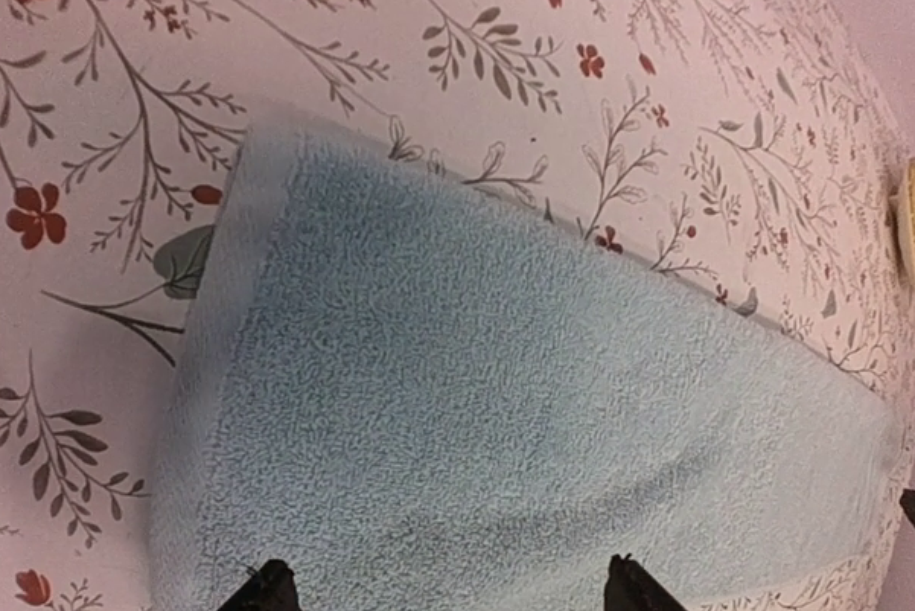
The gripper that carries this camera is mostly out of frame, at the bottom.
lateral gap from the gripper to the light blue towel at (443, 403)	left 0.3 cm
axial distance tip to the light blue towel	7.0 cm
